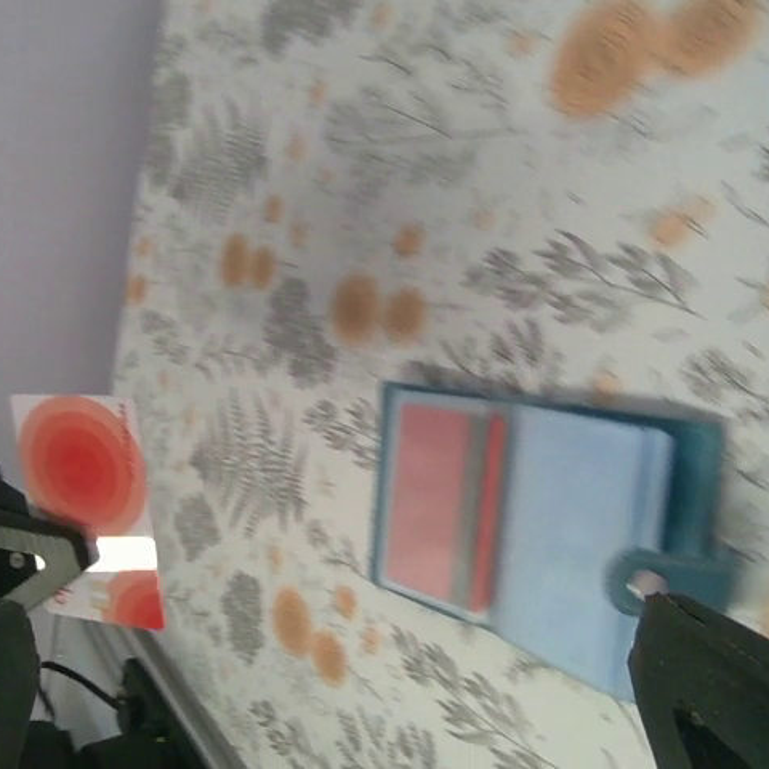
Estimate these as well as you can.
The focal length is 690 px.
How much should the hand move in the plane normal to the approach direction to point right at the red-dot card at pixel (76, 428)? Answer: 9.0 centimeters to the left, 4.0 centimeters down
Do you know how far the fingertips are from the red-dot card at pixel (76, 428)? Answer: ~16.4 centimeters
